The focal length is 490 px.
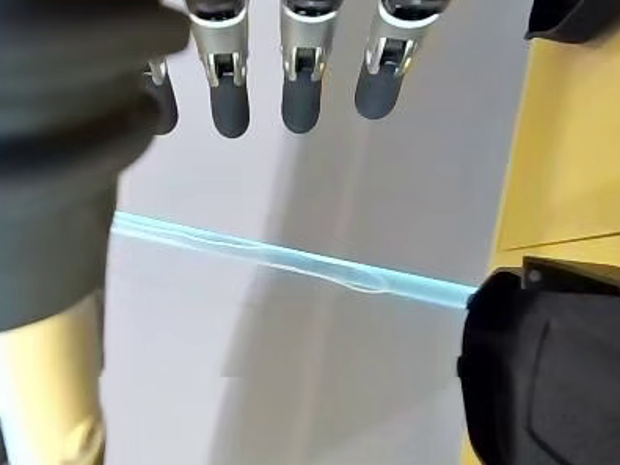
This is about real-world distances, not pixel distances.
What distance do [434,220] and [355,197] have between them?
11.9 centimetres

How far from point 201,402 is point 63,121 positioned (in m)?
0.71

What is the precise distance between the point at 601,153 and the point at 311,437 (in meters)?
0.51

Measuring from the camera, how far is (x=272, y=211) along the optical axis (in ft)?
2.42

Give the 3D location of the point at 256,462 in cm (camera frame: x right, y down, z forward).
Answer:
(-7.6, 32.4, 71.2)

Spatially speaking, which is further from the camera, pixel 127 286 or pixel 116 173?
pixel 127 286

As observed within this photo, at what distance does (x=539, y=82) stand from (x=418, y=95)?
0.587ft

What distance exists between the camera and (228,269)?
0.73 m

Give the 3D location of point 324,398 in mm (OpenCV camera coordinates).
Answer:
(19, 235, 717)

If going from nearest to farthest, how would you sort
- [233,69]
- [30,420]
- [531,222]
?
[30,420], [233,69], [531,222]

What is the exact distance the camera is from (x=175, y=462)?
0.71 m

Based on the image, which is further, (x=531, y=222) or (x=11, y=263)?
(x=531, y=222)

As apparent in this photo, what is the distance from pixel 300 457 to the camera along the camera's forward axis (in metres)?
0.71

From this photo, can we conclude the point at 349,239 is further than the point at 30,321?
Yes

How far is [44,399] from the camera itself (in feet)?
0.34

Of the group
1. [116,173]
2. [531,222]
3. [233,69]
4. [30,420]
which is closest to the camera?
[116,173]

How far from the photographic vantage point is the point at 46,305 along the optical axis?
87mm

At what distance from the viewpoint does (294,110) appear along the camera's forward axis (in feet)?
0.62

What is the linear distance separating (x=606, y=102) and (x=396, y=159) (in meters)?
0.31

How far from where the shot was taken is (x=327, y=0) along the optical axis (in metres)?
0.14

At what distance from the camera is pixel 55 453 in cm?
13.6

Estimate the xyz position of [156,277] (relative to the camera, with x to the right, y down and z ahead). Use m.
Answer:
(-0.230, 0.067, 0.733)

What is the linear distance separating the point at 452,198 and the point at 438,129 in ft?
0.35
